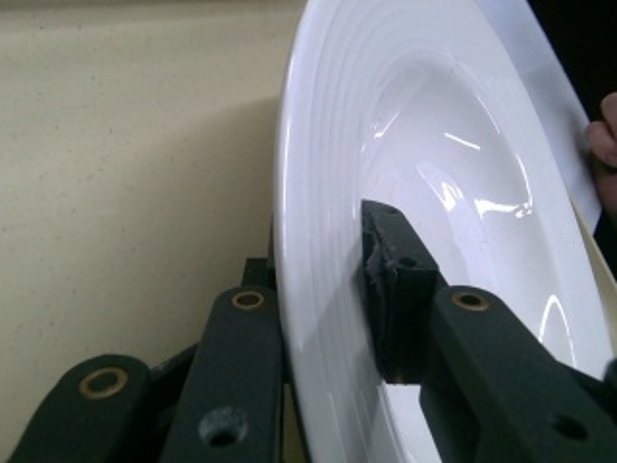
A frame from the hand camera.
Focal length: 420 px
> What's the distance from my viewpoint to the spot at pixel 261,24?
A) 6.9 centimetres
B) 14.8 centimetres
B
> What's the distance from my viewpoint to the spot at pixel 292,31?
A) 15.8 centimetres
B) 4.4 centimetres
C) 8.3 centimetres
A
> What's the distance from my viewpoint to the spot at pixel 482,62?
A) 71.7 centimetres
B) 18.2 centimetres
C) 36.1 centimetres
B
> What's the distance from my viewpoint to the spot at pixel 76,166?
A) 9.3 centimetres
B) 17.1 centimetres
A
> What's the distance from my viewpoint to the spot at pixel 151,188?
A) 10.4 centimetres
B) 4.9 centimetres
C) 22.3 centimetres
A
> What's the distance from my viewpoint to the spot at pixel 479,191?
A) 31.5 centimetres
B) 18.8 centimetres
B
